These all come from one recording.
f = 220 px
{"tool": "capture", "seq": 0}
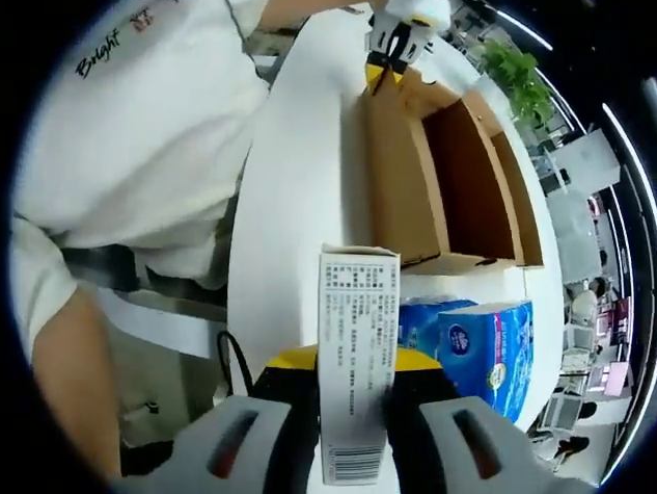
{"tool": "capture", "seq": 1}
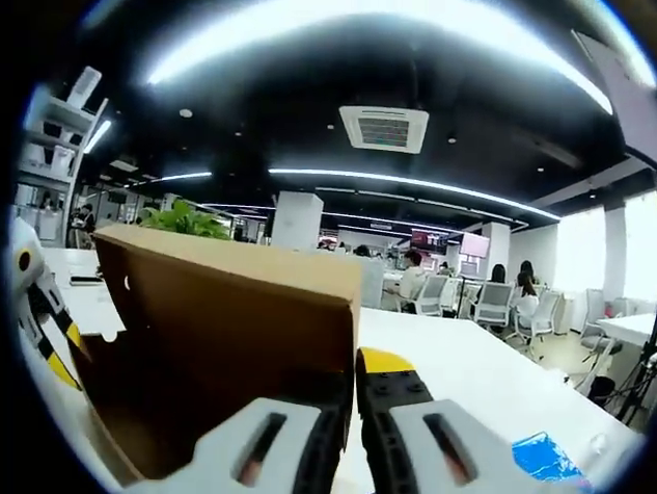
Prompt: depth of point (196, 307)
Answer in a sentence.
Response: Point (196, 307) sits 0.094 meters from the camera.

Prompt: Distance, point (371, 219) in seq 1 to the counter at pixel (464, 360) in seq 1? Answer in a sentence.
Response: The direct distance between point (371, 219) in seq 1 and the counter at pixel (464, 360) in seq 1 works out to 4.159 meters.

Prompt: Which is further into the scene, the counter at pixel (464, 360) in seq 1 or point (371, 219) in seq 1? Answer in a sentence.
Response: When the counter at pixel (464, 360) in seq 1 and point (371, 219) in seq 1 are compared by camera distance, the farther is point (371, 219) in seq 1.

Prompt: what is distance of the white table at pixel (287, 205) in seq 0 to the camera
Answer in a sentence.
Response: The z-distance from the camera to the white table at pixel (287, 205) in seq 0 is 0.211 meters.

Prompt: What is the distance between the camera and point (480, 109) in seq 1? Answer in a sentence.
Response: Point (480, 109) in seq 1 has a depth from the camera of 1.570 meters.

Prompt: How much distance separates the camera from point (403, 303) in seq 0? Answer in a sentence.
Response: The z-distance from the camera to point (403, 303) in seq 0 is 0.224 meters.

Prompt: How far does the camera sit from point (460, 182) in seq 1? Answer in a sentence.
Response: The estimated depth of point (460, 182) in seq 1 from the camera is 3.279 meters.

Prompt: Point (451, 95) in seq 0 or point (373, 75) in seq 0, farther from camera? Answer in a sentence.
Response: Of point (451, 95) in seq 0 and point (373, 75) in seq 0, the one with the larger depth is point (451, 95) in seq 0.

